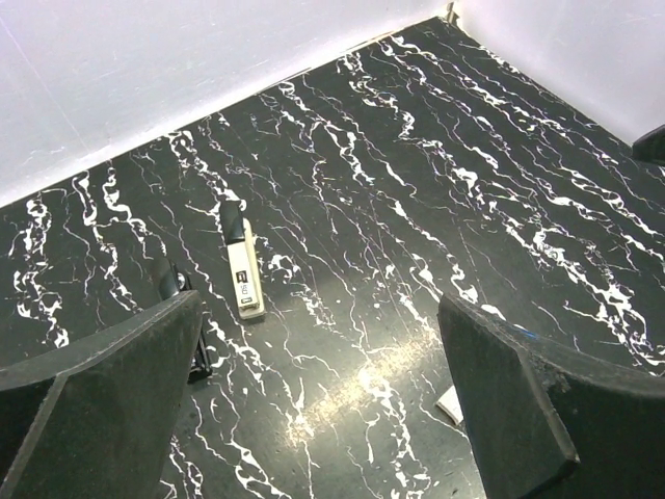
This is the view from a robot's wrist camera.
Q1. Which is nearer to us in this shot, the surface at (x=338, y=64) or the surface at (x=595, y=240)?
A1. surface at (x=595, y=240)

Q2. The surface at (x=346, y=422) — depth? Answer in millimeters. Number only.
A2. 449

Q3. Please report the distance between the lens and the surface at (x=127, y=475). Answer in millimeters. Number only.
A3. 95

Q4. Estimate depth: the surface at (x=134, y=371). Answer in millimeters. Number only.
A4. 98

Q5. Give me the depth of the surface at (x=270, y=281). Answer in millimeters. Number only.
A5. 539

